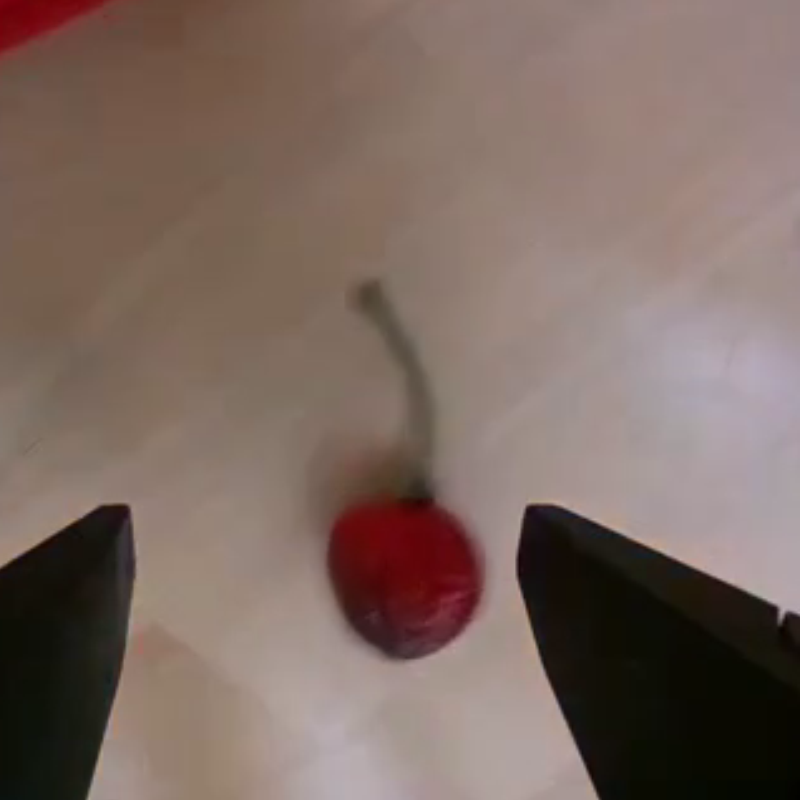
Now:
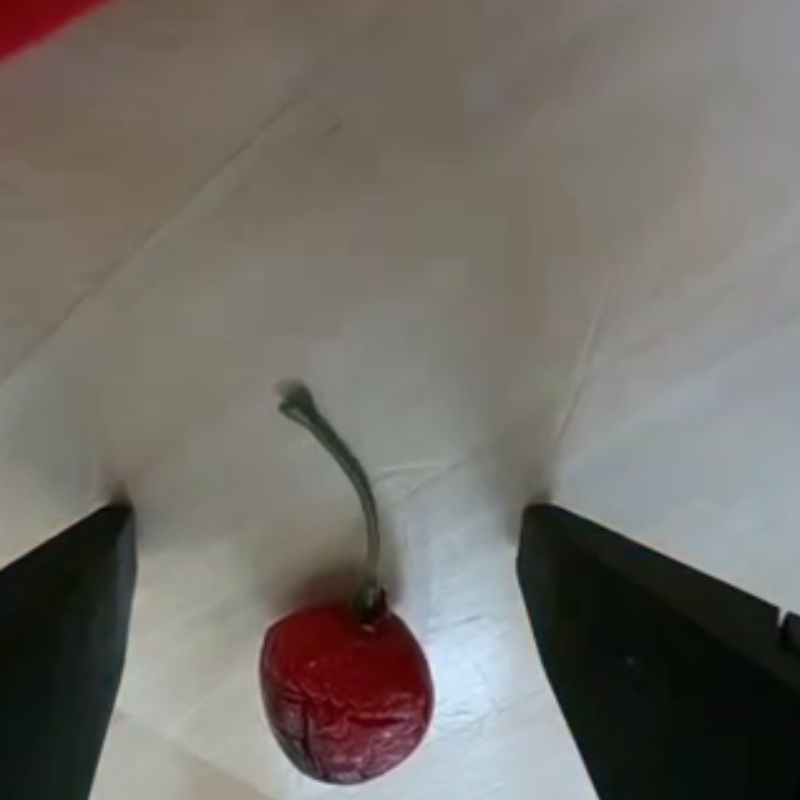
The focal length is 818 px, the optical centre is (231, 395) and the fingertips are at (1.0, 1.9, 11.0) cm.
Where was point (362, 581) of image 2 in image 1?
[417, 472]
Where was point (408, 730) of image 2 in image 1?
[467, 597]
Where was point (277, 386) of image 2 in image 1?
[350, 283]
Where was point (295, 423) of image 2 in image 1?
[361, 321]
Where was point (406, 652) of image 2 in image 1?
[458, 533]
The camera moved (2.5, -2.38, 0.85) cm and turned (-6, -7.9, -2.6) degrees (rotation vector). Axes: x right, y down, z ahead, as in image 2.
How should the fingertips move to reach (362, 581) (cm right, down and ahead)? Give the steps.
In image 1: (417, 472)
Lens distortion: small
Without the rotation = (417, 472) rotated by (6, 7.9, 2.6) degrees = (537, 399)
Shift in y = 399 - 581 = -182 px
Pixels from centre = 399 - 395 = 4 px
Depth = (focal length × move down - pixels from centre × move ahead) / shift = (818 × (-2.38) - 4 × 0.85) / (-182) = (-1946.84 - 3.4) / (-182) = -1950.24 / (-182) = 10.7 cm
Right of the camera = (x - centre x) × depth / focal length = (362 - 231) × 10.7 / 818 = 1.7 cm
Down from the camera = (y - centre y) × depth / focal length = (581 - 395) × 10.7 / 818 = 2.4 cm
Offset = (right, down, depth) - fingertips = (1.7, 2.4, 10.7) - (1.0, 1.9, 11.0) = (0.7, 0.5, -0.3) cm
If I closed now, would that point be between the fingertips? yes
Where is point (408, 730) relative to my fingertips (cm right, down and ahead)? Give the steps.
In image 1: (467, 597)
Lens distortion: small
Without the rotation = (467, 597) rotated by (6, 7.9, 2.6) degrees = (581, 529)
Shift in y = 529 - 730 = -201 px
Pixels from centre = 529 - 395 = 134 px
Depth = (focal length × move down - pixels from centre × move ahead) / shift = (818 × (-2.38) - 134 × 0.85) / (-201) = (-1946.84 - 113.9) / (-201) = -2060.74 / (-201) = 10.3 cm
Right of the camera = (x - centre x) × depth / focal length = (408 - 231) × 10.3 / 818 = 2.2 cm
Down from the camera = (y - centre y) × depth / focal length = (730 - 395) × 10.3 / 818 = 4.2 cm
Offset = (right, down, depth) - fingertips = (2.2, 4.2, 10.3) - (1.0, 1.9, 11.0) = (1.2, 2.3, -0.7) cm
If I closed now, would that point be between the fingertips? no
